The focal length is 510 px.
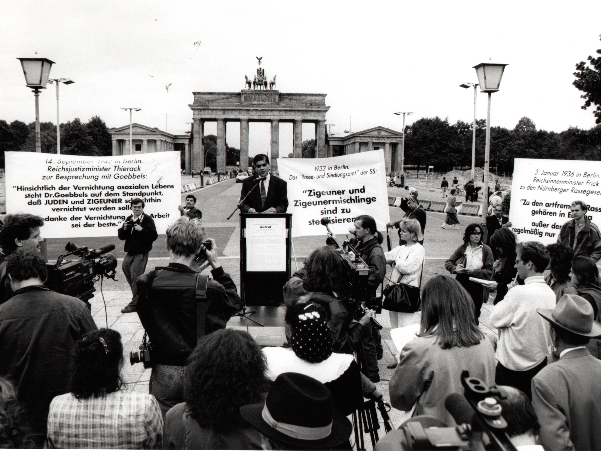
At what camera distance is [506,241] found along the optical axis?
6.30m

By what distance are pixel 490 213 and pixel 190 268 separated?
41.7 ft

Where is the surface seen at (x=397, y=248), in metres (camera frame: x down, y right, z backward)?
(0.30, 1.25, -6.53)

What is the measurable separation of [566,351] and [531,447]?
87 centimetres

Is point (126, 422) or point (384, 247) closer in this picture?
point (126, 422)

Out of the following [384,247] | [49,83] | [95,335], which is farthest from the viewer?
[384,247]

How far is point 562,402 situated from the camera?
107 inches

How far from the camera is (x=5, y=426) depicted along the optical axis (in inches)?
87.9

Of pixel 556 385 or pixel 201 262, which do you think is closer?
pixel 556 385

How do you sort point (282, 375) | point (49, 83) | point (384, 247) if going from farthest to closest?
point (384, 247)
point (49, 83)
point (282, 375)

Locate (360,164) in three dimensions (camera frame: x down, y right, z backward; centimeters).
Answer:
(-91, 89, -761)

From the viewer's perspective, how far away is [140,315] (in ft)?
11.6

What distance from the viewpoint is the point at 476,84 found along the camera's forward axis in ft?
112

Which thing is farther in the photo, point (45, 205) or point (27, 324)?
point (45, 205)

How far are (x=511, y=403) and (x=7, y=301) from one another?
3.12 m

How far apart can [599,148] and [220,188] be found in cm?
4138

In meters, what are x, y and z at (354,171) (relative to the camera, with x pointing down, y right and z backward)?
(-0.80, 0.81, -7.60)

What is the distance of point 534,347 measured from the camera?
12.9 ft

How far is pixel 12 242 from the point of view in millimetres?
4617

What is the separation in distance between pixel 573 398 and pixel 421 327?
35.2 inches

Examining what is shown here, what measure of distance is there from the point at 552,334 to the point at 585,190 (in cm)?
593

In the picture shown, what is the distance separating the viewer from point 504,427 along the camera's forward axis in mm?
1599

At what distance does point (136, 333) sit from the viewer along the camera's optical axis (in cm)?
757
